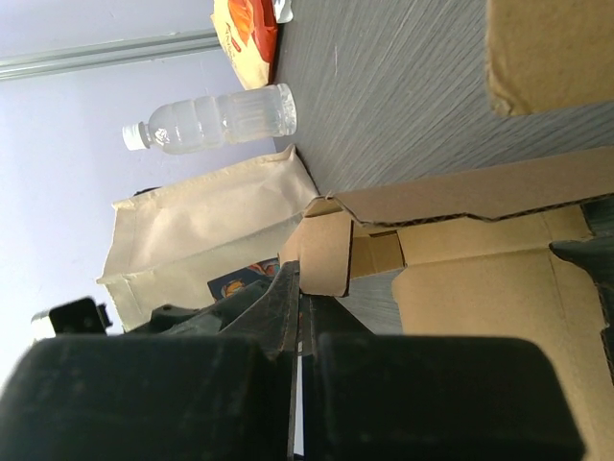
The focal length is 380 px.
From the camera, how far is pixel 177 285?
43.2 centimetres

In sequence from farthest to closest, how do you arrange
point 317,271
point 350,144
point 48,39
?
1. point 48,39
2. point 350,144
3. point 317,271

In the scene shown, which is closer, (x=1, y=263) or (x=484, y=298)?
(x=484, y=298)

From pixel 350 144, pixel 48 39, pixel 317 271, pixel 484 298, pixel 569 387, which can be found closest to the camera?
pixel 317 271

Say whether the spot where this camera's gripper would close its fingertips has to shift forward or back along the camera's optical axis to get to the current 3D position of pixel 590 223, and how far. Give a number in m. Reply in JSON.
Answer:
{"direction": "back", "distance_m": 0.036}

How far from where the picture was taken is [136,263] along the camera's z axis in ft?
1.381

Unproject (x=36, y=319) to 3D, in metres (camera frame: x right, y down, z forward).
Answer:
(-0.214, 0.070, 0.292)

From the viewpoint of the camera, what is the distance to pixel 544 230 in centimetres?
13.0

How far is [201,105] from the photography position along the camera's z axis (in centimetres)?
44.6

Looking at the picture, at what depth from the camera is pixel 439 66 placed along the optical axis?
0.165 metres

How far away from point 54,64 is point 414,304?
0.806m

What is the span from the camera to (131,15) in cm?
65.9

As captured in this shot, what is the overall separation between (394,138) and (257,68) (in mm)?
372

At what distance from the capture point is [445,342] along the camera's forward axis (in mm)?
35

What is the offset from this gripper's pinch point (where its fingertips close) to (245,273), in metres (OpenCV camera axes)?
(-0.074, 0.034, 0.305)

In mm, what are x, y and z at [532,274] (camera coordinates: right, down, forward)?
(84, 17, 140)

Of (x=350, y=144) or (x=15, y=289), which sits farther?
(x=15, y=289)

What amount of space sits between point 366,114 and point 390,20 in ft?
0.227

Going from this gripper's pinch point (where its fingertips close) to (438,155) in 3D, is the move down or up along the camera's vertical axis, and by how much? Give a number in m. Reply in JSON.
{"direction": "up", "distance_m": 0.055}

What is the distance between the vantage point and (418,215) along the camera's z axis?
0.104 m

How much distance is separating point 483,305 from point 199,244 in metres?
0.329

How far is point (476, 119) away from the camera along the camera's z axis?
15.1cm

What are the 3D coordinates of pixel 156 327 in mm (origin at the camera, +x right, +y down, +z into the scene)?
(-131, 84, 323)

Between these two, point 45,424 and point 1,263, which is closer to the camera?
point 45,424

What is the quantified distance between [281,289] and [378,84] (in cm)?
16.3

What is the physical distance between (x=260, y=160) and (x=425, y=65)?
0.354m

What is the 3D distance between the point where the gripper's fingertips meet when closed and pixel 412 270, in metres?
0.110
